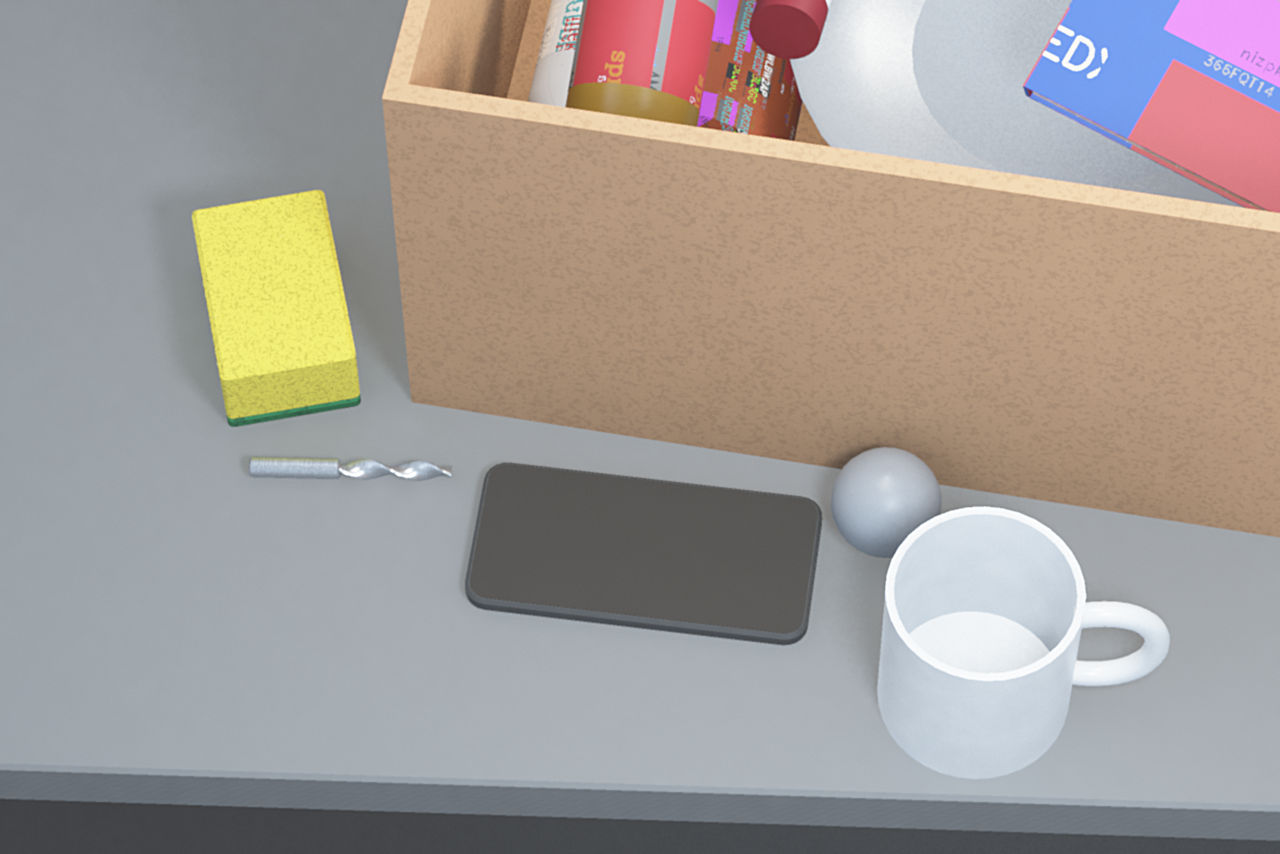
Q1. Now find how far the mug near (990, 623) is from the sponge near (276, 308). A rough figure will do.
A1. 0.3 m

Q2. Kindly provide the distance between the phone near (644, 553) and the spot at (872, 90). A rough figure will do.
A2. 0.2 m

Q3. Report the depth value at the phone near (644, 553). A rough figure will do.
A3. 1.8 m

